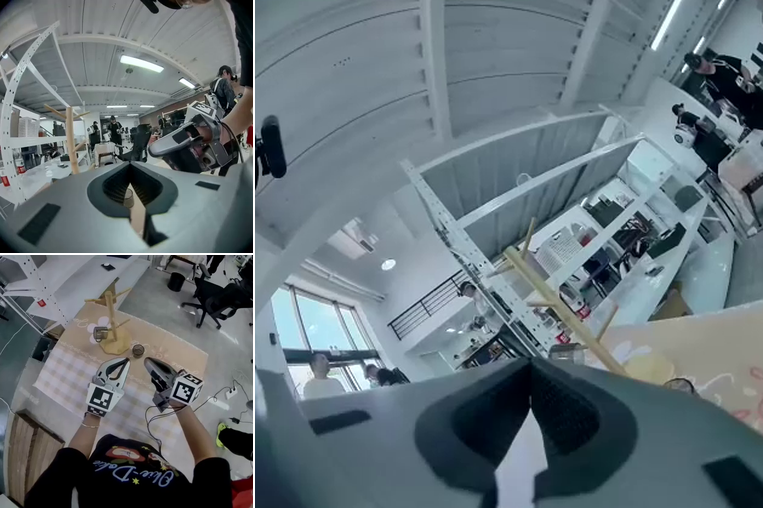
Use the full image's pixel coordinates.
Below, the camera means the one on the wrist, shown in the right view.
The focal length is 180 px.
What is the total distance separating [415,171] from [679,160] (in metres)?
5.001

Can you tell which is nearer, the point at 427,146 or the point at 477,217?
the point at 477,217

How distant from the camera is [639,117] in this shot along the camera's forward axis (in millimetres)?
3153

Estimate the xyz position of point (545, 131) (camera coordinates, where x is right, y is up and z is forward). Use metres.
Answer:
(0.247, 0.908, 1.210)

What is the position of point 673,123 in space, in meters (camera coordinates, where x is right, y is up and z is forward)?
(3.381, 2.915, 2.595)

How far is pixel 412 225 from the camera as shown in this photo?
5.517 m

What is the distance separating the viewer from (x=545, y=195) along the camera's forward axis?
1132 mm

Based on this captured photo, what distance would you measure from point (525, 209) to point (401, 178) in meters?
1.305

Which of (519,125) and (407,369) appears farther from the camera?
(407,369)

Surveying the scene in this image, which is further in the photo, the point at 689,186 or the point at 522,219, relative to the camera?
the point at 689,186

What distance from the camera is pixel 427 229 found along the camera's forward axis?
239.37 inches

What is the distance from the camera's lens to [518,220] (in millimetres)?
1158

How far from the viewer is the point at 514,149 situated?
1.196 metres

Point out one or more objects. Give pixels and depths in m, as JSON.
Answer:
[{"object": "tree", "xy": [556, 296], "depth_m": 0.285}]

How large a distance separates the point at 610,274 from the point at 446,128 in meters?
2.848

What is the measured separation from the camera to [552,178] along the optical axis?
0.909 meters

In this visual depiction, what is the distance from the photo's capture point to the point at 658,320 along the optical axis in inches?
12.94

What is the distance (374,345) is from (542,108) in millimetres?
6943
